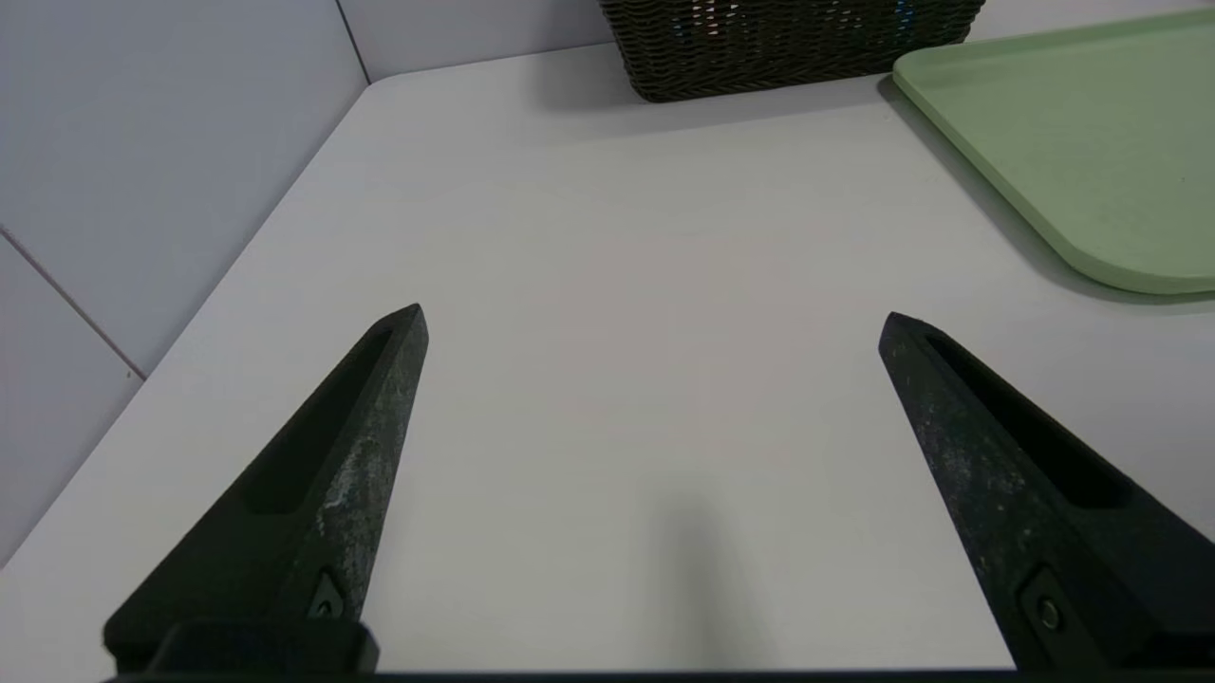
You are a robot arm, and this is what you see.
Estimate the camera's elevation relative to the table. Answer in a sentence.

It's 181 millimeters up.

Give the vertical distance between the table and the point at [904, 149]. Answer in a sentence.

It's 0 millimeters up.

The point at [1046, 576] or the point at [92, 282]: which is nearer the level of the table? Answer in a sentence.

The point at [92, 282] is lower.

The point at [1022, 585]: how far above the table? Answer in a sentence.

It's 94 millimeters up.

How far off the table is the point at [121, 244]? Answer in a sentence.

It's 53 millimeters up.

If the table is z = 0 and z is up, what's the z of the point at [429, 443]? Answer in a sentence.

Its height is 0 millimeters.

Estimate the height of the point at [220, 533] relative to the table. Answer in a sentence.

It's 125 millimeters up.

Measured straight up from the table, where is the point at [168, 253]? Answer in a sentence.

It's 32 millimeters up.

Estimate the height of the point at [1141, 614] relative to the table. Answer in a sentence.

It's 110 millimeters up.

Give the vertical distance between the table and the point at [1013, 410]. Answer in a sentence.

It's 103 millimeters up.

